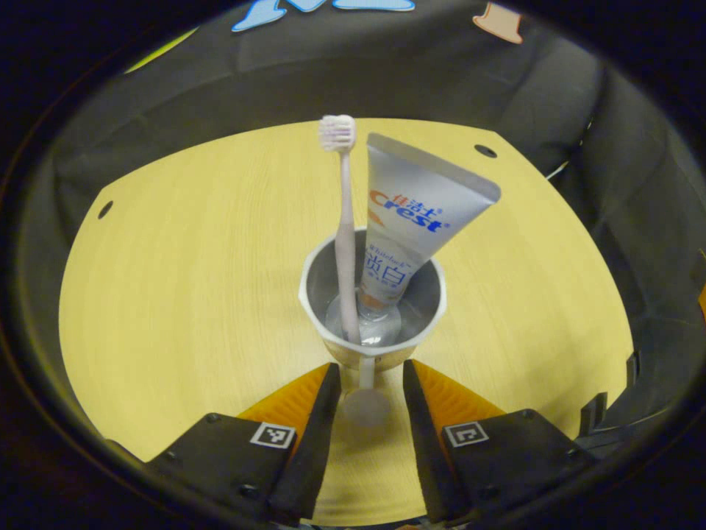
pixel 547,333 camera range - 21.4 cm
pixel 261,312 camera range - 22.8 cm
pixel 237,347 camera range - 20.7 cm
pixel 443,104 camera range - 42.9 cm
